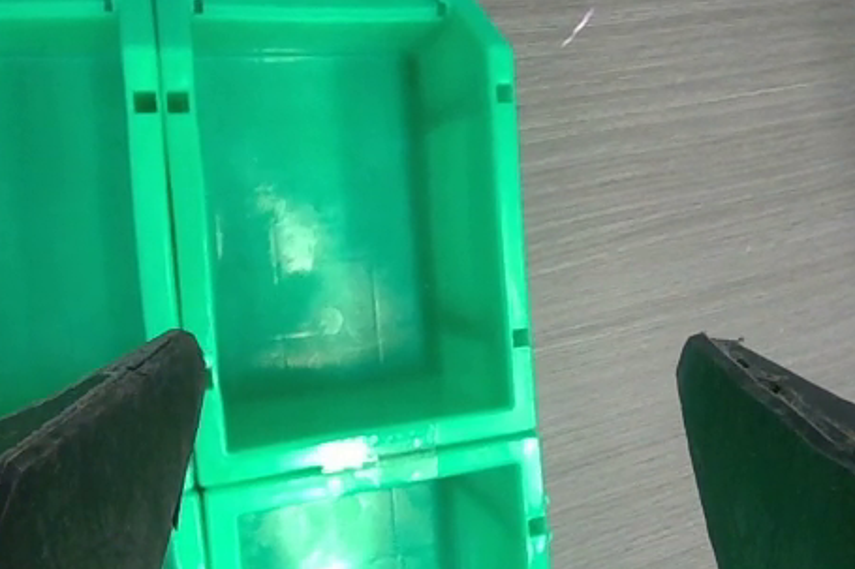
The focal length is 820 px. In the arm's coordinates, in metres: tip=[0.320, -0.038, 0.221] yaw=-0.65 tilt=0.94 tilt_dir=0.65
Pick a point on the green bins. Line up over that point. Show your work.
Green bins: at (331, 248)
Going straight down, the gripper lands at: (292, 304)
Gap right in the picture ≈ 0.016 m
Gap up in the picture ≈ 0.024 m
Picture right, in the arm's axes = (cos(yaw), sin(yaw)) = (cos(-0.65), sin(-0.65)) = (0.796, -0.605)
Picture up, in the arm's axes = (-sin(yaw), cos(yaw)) = (0.605, 0.796)
Move = gap right × picture right + gap up × picture up = 0.016 × (0.796, -0.605) + 0.024 × (0.605, 0.796) = (0.027, 0.009) m
New position = tip + move = (0.320, -0.038) + (0.027, 0.009) = (0.347, -0.029) m
Length of the move = √(0.027² + 0.009²) = 0.028 m
Lined up before the move (within 0.02 m)? 0.028 ≥ 0.02, so no
